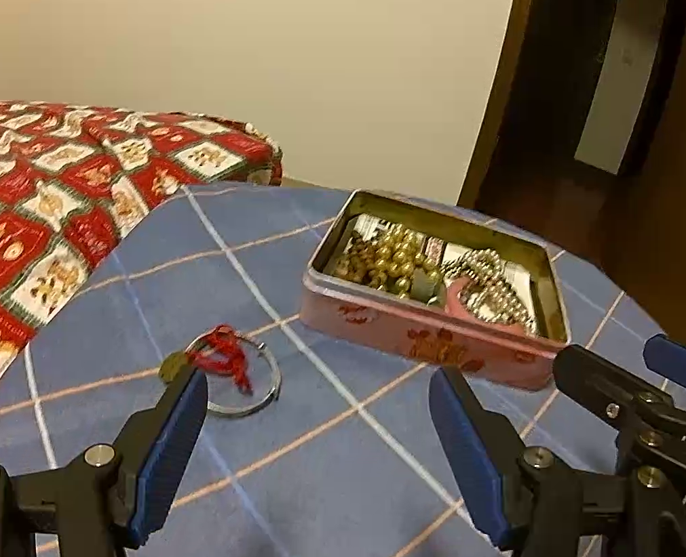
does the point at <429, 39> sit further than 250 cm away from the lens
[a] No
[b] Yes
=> [a]
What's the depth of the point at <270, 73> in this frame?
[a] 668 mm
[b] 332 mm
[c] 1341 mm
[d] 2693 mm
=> [c]
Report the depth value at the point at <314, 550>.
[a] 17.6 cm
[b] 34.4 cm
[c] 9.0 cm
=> [a]
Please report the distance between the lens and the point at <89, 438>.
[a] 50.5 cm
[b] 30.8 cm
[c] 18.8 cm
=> [c]
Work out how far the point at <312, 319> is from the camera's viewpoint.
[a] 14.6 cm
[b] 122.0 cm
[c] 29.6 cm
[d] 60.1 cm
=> [c]
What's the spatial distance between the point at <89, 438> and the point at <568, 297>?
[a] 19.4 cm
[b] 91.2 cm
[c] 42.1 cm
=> [c]
